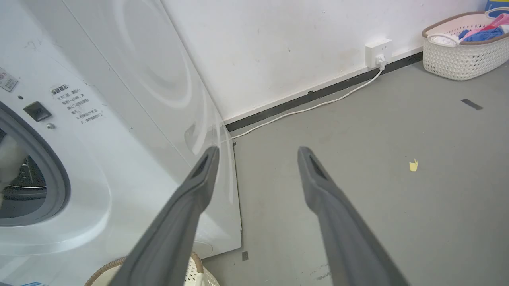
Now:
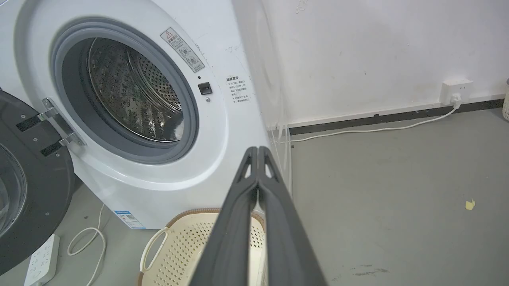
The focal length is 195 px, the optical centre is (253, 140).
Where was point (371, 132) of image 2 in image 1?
[309, 110]
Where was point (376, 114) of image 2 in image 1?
[310, 91]
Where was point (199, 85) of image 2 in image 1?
[27, 109]
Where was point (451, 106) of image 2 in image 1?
[378, 68]
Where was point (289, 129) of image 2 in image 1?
[226, 126]
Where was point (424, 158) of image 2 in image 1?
[362, 126]
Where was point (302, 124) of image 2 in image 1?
[239, 117]
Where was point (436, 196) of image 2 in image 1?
[381, 164]
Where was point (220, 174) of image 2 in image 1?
[122, 215]
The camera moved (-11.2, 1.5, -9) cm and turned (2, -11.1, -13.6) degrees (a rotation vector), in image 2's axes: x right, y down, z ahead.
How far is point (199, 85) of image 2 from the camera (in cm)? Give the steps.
Match in image 1: (27, 109)
Lens distortion: too large to triangulate
Depth by eye ≈ 36.2 cm
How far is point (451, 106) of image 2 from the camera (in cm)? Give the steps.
Match in image 1: (378, 68)
Lens distortion: too large to triangulate
Depth by eye ≈ 78.0 cm
